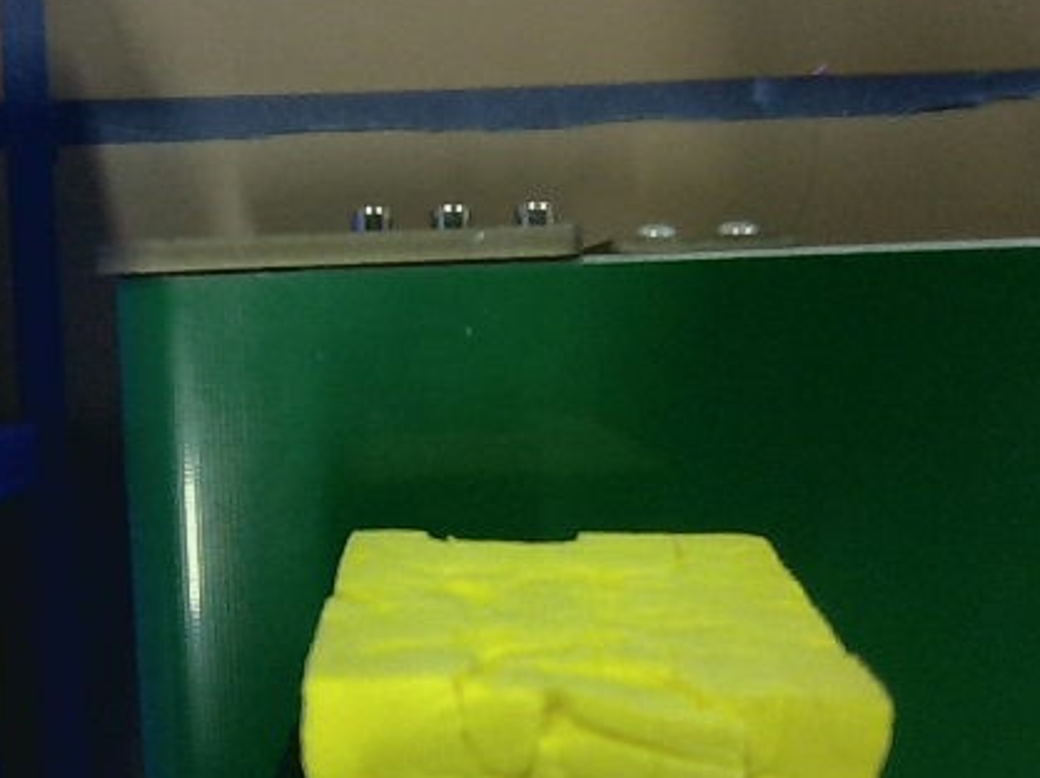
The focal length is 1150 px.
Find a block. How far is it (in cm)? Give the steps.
Position in the image: (594, 749)
Endpoints: (303, 746), (886, 746)
Apparent size = 886 - 303 = 583 px
Actual size ≈ 6.1 cm
Distance = focal length · actual size / apparent size = 1150 · 6.1 / 583 = 12.0 cm
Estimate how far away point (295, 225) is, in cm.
25.8
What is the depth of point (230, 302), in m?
0.189
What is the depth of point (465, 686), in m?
0.120
